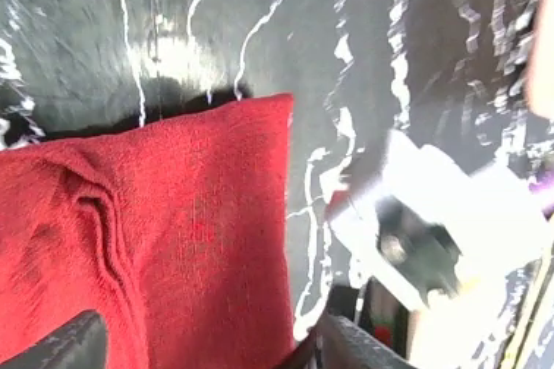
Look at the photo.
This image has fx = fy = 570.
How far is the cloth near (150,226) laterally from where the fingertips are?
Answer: It comes to 1.0in to the left.
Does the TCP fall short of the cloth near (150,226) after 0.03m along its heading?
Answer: Yes
